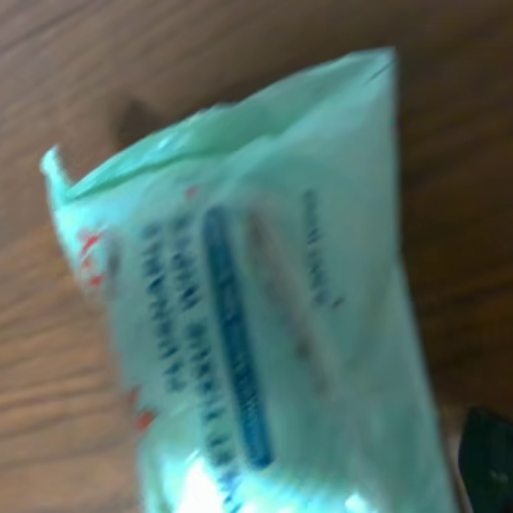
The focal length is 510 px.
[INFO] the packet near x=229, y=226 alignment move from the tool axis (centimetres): right by 0.5; up by 4.2
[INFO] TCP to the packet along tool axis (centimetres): 1.4
